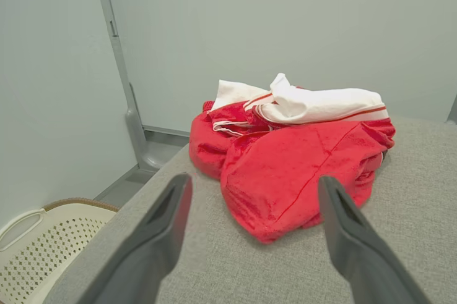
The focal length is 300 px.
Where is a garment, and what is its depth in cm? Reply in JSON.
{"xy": [291, 162], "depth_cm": 31.2}
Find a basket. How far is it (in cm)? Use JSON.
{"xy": [35, 253], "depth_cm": 61.3}
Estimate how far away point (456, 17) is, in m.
0.632
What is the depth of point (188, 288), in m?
0.254
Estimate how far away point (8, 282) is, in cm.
56.8
